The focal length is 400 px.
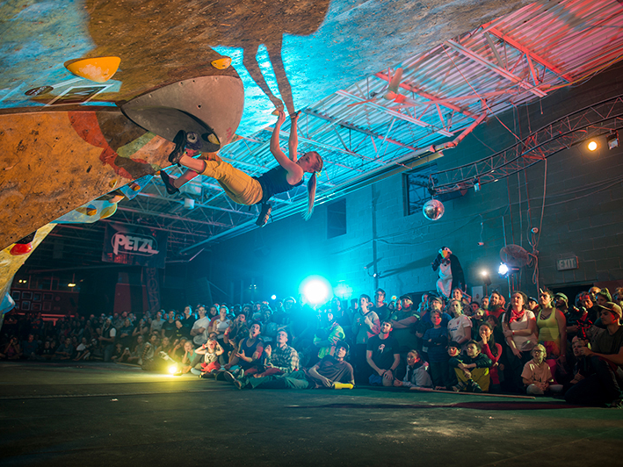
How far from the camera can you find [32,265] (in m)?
20.8

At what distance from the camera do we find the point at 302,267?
16.3 metres

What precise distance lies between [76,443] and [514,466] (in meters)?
2.54

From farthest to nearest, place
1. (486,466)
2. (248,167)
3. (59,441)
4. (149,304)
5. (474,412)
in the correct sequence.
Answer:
(149,304), (248,167), (474,412), (59,441), (486,466)

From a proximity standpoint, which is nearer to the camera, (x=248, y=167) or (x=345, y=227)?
(x=248, y=167)

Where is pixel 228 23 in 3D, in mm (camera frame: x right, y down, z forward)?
(-475, -1197, 2246)

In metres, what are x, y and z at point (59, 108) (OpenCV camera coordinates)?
(-1.71, -0.85, 2.66)

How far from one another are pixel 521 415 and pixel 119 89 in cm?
419

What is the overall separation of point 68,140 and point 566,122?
9.94 metres

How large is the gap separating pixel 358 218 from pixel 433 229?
3.15 meters

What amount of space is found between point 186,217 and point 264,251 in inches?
163

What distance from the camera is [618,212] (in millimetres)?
8486

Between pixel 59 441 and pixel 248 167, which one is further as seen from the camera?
pixel 248 167

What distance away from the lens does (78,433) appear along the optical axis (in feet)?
8.92

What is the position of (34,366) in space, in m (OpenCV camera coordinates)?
(-6.84, 3.29, 9.67)

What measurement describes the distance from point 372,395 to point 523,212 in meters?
7.20

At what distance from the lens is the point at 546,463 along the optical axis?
2.16 meters

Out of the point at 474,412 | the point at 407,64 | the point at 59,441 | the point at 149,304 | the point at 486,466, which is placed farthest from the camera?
the point at 149,304

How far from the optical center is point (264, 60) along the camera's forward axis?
9.15ft

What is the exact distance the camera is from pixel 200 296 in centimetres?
2190

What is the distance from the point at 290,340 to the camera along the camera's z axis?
8111 millimetres

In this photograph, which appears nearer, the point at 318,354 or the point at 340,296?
the point at 318,354

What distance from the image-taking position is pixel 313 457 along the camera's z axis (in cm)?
223
